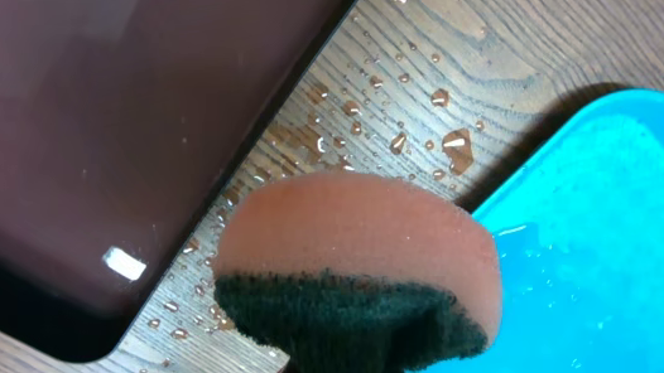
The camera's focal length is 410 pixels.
Tell me how far into the scene the spot at 20,143 sits, measured from the camera. I'd say 0.22 m.
Tell me how far into the scene the spot at 650,236 sits, measured from the camera. I'd say 0.26 m.
Tell me how far into the scene the spot at 585,355 sits, measured from the camera. I'd say 0.28 m.
Tell me how far into the scene the spot at 655,39 sits, measured from the camera. I'd say 0.23 m.
Tell me how far into the scene the spot at 133,80 sits, measured from the camera. I'd say 0.22 m.
Tell me how far into the scene the spot at 100,294 sits, measured from the camera. I'd say 0.25 m.
